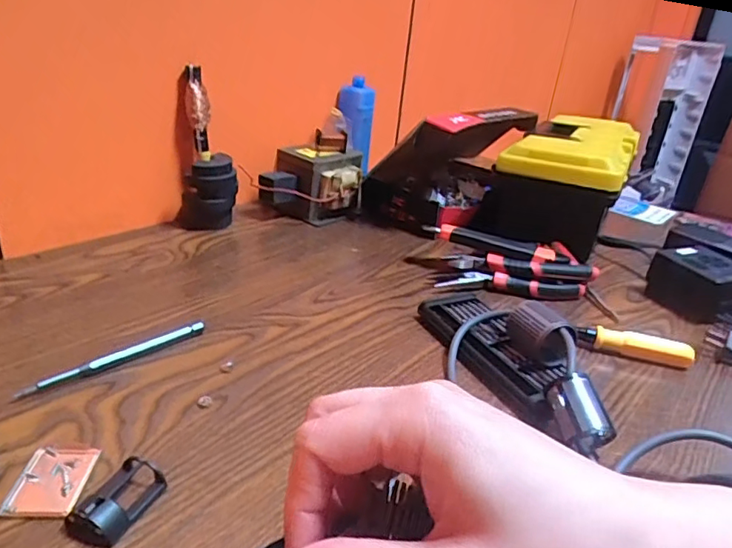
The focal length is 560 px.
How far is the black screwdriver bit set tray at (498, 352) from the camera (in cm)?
47.1
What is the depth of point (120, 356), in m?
0.41
